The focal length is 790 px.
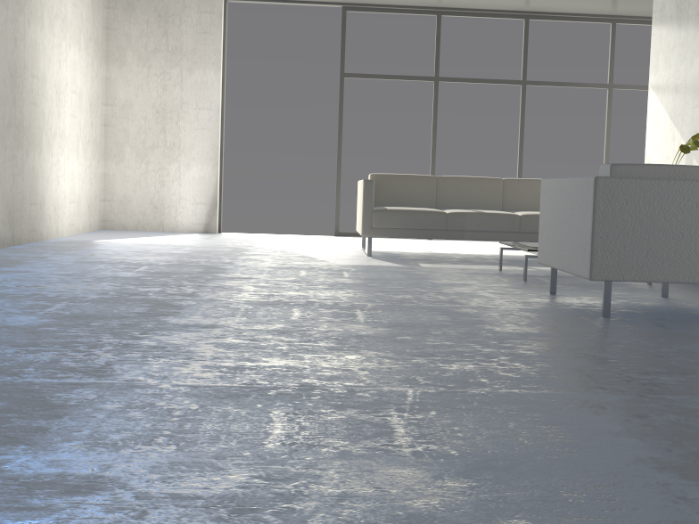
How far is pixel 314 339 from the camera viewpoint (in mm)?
2628

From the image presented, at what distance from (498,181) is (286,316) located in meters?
3.99

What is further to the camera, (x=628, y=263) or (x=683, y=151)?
(x=683, y=151)

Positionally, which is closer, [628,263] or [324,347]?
[324,347]

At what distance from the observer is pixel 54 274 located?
167 inches

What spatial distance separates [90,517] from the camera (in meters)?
1.19

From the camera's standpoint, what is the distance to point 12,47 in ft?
18.7

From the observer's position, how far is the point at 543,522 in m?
1.22

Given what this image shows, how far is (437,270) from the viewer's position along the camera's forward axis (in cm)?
516

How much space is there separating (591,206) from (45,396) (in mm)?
2326

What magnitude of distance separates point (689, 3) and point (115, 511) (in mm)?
6968

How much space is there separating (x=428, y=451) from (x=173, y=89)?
24.0ft

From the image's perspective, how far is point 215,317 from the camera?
9.86 feet

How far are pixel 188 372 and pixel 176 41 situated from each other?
6.74 metres

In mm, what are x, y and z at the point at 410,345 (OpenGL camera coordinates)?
(199, -272, -2591)

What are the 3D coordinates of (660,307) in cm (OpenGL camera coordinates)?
(146, -21, -371)

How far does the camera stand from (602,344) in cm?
272

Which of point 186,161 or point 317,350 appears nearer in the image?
point 317,350

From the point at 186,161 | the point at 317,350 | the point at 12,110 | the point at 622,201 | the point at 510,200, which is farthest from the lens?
the point at 186,161

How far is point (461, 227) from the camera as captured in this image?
6.08 m

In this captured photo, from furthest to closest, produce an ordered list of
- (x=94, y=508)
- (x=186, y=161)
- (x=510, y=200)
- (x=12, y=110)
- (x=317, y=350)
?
(x=186, y=161)
(x=510, y=200)
(x=12, y=110)
(x=317, y=350)
(x=94, y=508)

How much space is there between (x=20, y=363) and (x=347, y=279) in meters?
2.47

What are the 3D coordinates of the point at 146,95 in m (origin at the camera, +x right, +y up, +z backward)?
(-2.12, 1.74, -8.23)
